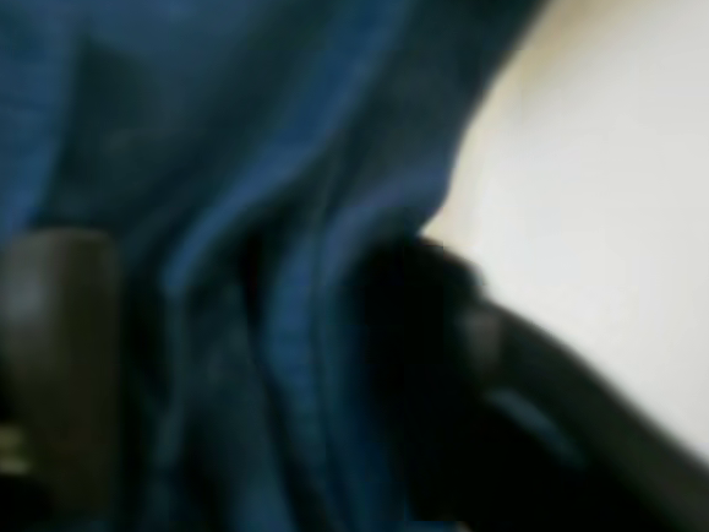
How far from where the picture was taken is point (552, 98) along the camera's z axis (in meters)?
0.121

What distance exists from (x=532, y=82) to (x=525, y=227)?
2.4 centimetres

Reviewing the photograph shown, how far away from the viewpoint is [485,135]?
0.380ft

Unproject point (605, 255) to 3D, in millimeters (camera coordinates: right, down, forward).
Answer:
(41, -1, 120)

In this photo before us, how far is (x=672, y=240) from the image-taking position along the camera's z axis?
122 millimetres

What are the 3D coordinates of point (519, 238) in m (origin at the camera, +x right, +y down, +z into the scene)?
(0.026, -0.004, 0.118)

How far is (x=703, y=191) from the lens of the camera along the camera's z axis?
0.405 feet

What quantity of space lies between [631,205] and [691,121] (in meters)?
0.017

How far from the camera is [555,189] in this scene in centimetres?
12.0

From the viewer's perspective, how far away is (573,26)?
123mm

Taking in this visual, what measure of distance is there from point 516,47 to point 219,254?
59mm

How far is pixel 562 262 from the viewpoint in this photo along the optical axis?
0.118m

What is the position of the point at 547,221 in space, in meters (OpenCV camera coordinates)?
(0.031, -0.007, 0.119)

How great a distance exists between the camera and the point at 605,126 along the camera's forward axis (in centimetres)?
12.2

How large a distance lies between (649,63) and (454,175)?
0.040 metres

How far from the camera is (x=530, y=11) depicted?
118 millimetres
